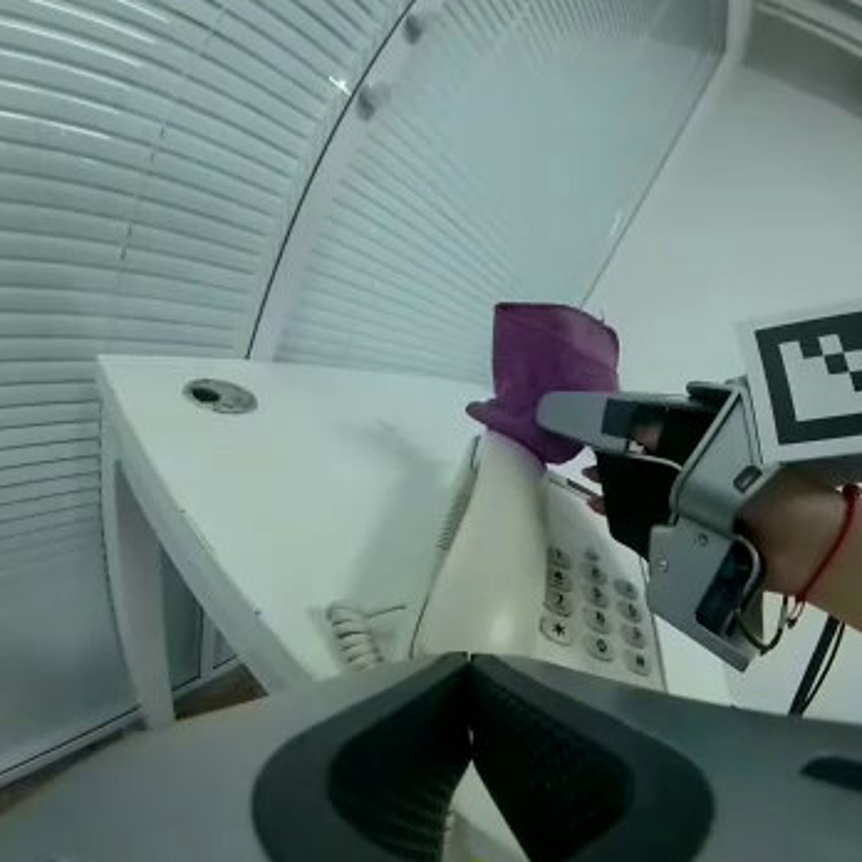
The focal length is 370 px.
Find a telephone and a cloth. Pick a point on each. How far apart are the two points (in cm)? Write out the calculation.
Telephone: pixel (509, 558), depth ~ 17.9 cm
Cloth: pixel (546, 357), depth ~ 23.2 cm
Gap across the image ~ 11.9 cm
Depth gap = 23.2 - 17.9 = 5.3 cm
Straight-line distance = sqrt(gap across the image**2 + depth gap**2) = sqrt(11.9**2 + 5.3**2) = 13.0 cm
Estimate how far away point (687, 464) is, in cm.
14.3
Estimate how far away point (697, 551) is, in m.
0.15
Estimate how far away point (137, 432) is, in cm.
20.9
